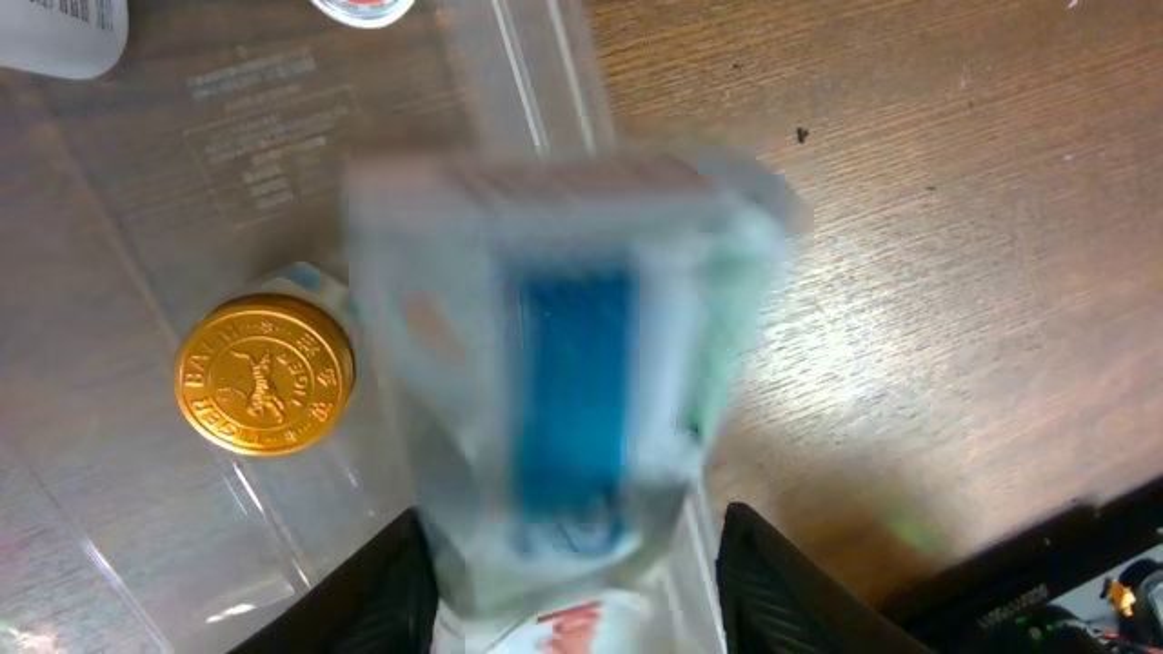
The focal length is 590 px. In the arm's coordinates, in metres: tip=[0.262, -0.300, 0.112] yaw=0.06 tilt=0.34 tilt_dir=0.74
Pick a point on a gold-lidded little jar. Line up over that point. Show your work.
Gold-lidded little jar: pixel (266, 373)
Going straight down, the gripper lands at: (489, 339)
Offset right in the image ≈ -0.058 m
Offset up in the image ≈ 0.012 m (measured in the arm's xy plane; from this camera angle, the point appears below the landing spot)
Image right, in the arm's axes = (cos(yaw), sin(yaw)) = (cos(0.06), sin(0.06)) = (0.998, 0.060)
Image up, in the arm's axes = (-sin(yaw), cos(yaw)) = (-0.060, 0.998)
Move = offset right * image right + offset up * image up = -0.058 * (0.998, 0.060) + 0.012 * (-0.060, 0.998) = (-0.059, 0.008) m
Goal = tip + move = (0.262, -0.300) + (-0.059, 0.008) = (0.203, -0.292) m
Length of the move = sqrt((-0.059)^2 + 0.008^2) = 0.060 m
Lined up before the move (within 0.02 m)? 0.060 >= 0.02, so no
